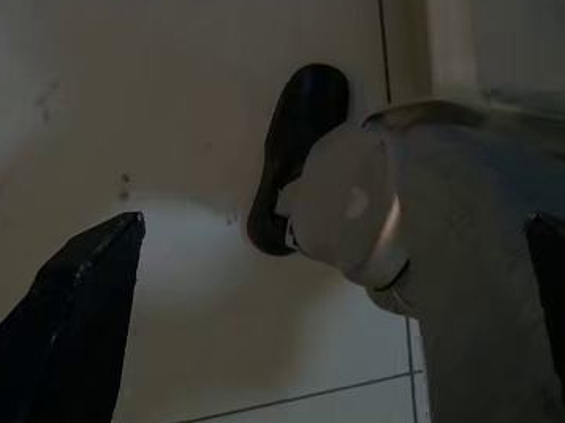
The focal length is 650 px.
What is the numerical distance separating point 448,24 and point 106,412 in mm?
446

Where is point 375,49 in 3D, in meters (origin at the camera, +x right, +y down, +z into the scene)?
(0.088, -0.153, 0.600)

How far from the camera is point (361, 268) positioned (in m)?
0.297

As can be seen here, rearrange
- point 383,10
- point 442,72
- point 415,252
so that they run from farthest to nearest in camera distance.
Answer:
1. point 383,10
2. point 442,72
3. point 415,252

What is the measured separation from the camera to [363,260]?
293 mm

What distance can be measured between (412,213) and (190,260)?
40.6 centimetres

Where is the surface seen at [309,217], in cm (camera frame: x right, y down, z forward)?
(1.6, 0.3, 37.2)

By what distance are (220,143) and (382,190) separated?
1.118 ft

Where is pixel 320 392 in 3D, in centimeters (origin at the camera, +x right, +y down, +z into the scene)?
(3.9, 18.3, 67.8)

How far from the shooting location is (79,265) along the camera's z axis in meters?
0.088

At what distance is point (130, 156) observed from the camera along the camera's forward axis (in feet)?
1.940

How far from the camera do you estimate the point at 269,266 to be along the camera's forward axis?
63.8cm

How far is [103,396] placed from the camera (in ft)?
0.314

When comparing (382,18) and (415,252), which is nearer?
(415,252)

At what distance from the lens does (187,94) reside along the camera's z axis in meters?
0.587

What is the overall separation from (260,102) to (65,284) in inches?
20.69

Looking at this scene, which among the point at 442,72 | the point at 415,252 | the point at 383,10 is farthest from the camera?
the point at 383,10

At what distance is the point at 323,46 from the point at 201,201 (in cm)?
18.5

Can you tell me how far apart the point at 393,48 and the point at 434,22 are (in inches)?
4.83

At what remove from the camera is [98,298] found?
0.092m

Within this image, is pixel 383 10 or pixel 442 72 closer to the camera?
pixel 442 72

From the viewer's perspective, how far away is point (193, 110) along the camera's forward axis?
23.26 inches
